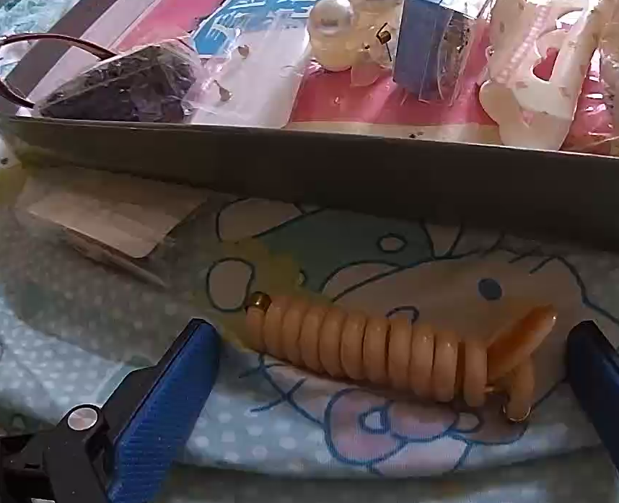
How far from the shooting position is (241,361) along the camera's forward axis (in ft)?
0.38

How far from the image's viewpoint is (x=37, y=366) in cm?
12.8

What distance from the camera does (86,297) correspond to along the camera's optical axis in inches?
5.48

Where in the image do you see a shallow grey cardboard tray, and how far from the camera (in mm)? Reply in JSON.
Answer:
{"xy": [325, 171], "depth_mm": 118}

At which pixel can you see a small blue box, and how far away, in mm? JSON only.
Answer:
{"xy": [433, 37], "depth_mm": 125}

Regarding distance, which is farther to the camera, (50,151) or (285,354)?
(50,151)

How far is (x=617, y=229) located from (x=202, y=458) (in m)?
0.13

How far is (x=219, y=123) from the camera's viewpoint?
159mm

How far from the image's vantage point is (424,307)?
11.8 centimetres

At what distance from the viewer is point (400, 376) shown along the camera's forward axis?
0.324ft

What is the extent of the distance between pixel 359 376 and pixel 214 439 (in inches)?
1.64

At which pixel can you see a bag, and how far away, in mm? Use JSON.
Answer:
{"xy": [126, 88], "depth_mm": 162}

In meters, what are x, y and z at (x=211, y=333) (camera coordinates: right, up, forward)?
(-0.026, -0.022, 0.114)

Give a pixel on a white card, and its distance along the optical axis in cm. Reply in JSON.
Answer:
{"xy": [108, 221], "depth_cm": 14.0}

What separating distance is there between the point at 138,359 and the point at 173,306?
0.02 m

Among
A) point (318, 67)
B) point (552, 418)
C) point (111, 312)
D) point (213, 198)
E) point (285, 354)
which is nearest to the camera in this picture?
point (552, 418)

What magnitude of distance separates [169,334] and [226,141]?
0.06m

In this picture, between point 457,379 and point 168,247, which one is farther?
point 168,247

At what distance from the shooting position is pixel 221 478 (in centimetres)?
10.3

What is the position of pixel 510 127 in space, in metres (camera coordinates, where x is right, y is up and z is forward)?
(0.062, 0.038, 0.123)

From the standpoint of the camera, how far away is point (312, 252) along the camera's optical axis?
137 mm

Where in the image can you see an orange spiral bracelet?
[397,348]
